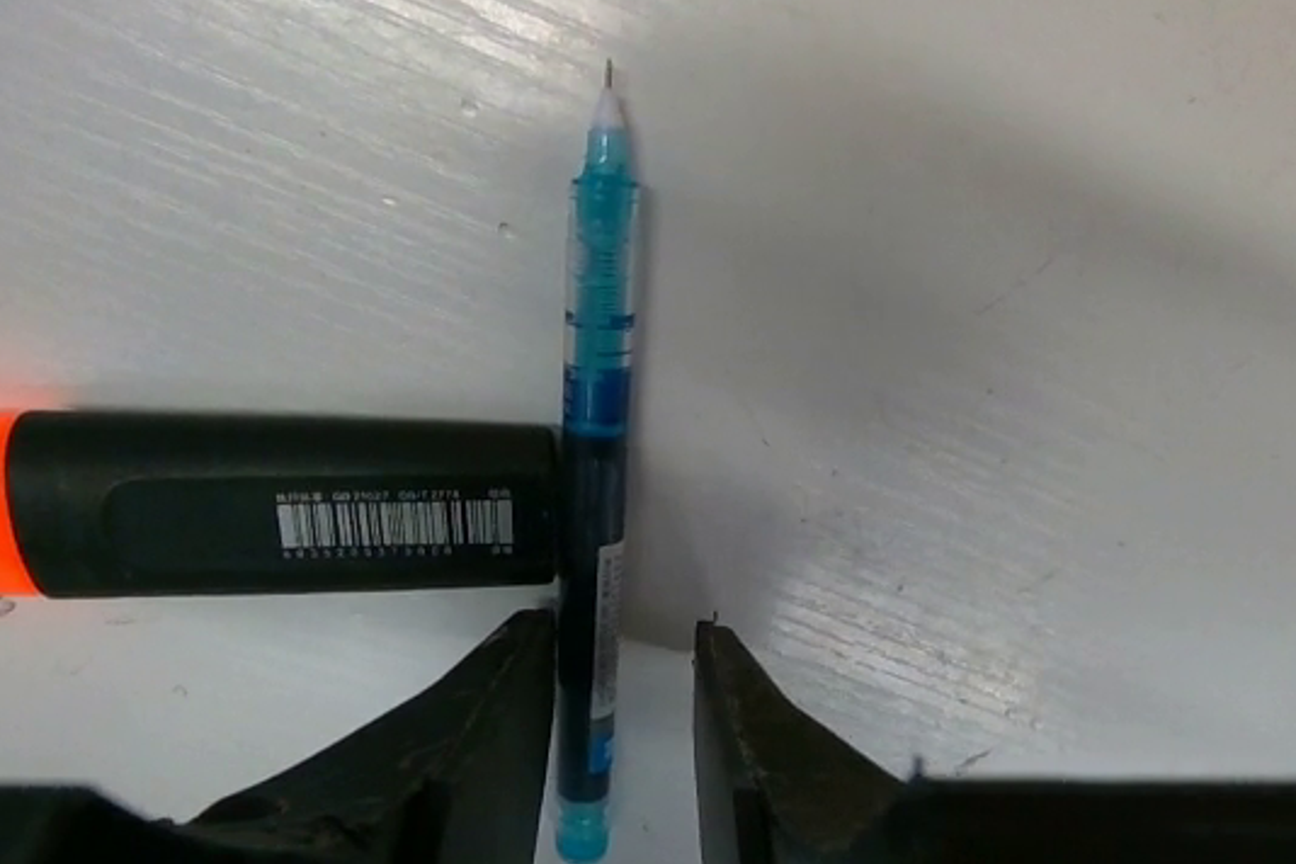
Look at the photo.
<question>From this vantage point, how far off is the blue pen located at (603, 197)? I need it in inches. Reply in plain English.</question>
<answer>The camera is separated from the blue pen located at (603, 197) by 4.9 inches.</answer>
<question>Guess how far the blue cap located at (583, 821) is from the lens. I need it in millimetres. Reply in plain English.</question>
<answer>Along the camera's viewing axis, the blue cap located at (583, 821) is 163 millimetres out.</answer>
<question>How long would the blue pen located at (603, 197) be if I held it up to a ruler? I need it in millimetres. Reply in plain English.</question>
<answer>Based on the photo, the length of the blue pen located at (603, 197) is estimated at 127 millimetres.</answer>
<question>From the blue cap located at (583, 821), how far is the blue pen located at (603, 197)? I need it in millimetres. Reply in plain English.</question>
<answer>From the blue cap located at (583, 821) to the blue pen located at (603, 197) it is 101 millimetres.</answer>
